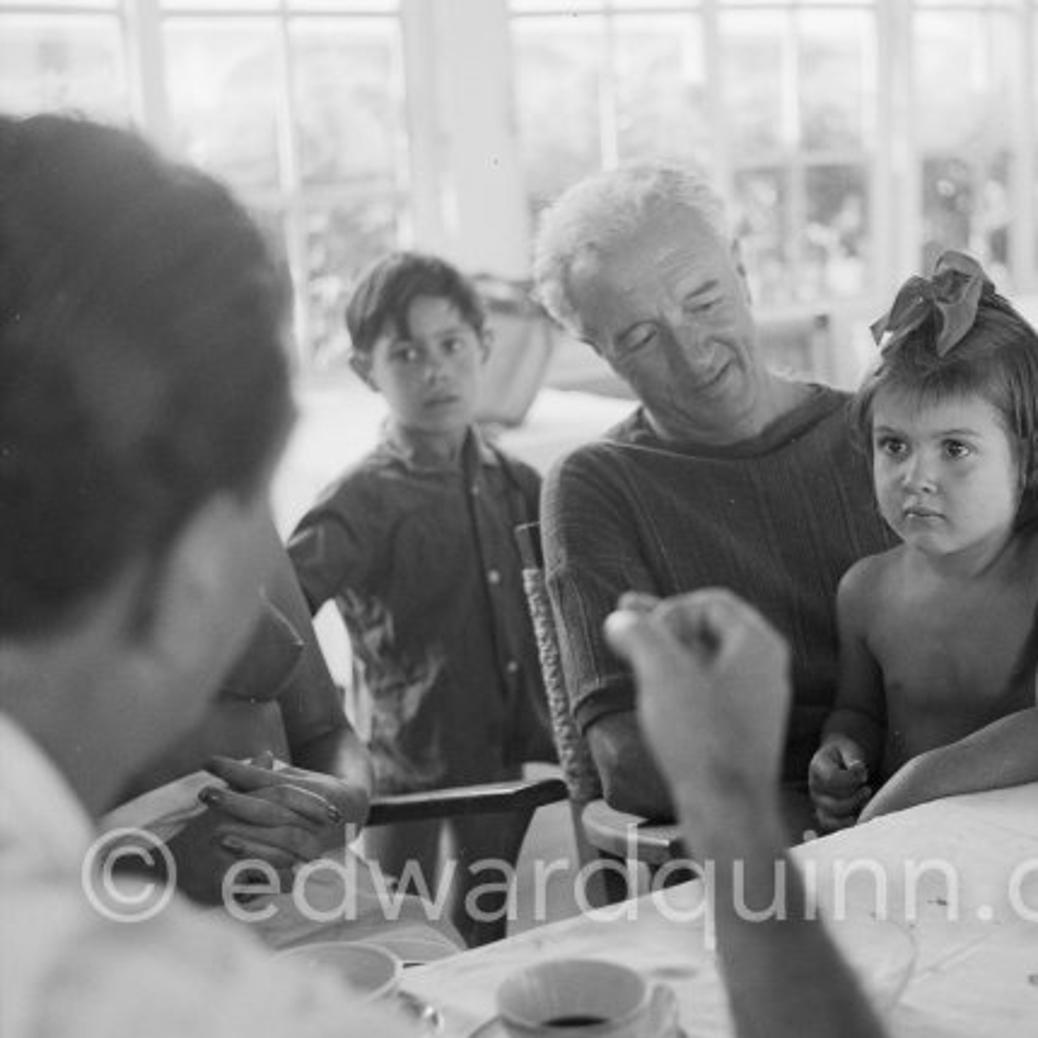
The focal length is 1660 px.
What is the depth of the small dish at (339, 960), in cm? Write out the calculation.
Opposite edges: (302, 943), (394, 993)
Real size ~ 7.7 cm
Size in pixels = sqrt((394 - 302)**2 + (993 - 943)**2) = 105 px
Distance from the camera = focal length * real size / size in pixels = 1660 * 7.7 / 105 = 121.7 cm
